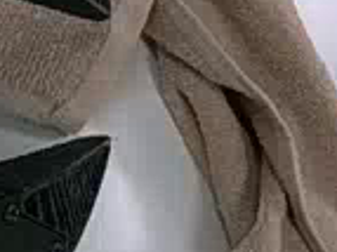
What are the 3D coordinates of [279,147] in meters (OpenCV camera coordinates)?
(0.058, 0.011, 0.267)

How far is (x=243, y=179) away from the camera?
27.7cm

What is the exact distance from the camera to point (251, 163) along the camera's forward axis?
0.277 m

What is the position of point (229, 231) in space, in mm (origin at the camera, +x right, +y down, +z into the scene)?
(34, 57, 281)

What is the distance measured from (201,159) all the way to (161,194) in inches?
1.23

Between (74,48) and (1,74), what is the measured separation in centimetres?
2.9

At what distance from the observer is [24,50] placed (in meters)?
0.213

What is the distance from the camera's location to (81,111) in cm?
22.1

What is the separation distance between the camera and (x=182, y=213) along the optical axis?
26.9 centimetres

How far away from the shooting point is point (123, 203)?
24.7 cm

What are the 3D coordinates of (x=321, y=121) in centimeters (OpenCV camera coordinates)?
(8.4, -0.2, 27.4)

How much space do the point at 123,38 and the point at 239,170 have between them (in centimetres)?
9.6

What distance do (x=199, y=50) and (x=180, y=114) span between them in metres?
0.037

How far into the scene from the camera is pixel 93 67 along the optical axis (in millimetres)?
222

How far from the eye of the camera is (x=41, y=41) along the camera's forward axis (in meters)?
0.216

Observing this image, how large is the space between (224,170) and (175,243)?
45 mm

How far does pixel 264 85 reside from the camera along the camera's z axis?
27.0cm

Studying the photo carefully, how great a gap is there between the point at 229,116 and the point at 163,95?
0.037 m
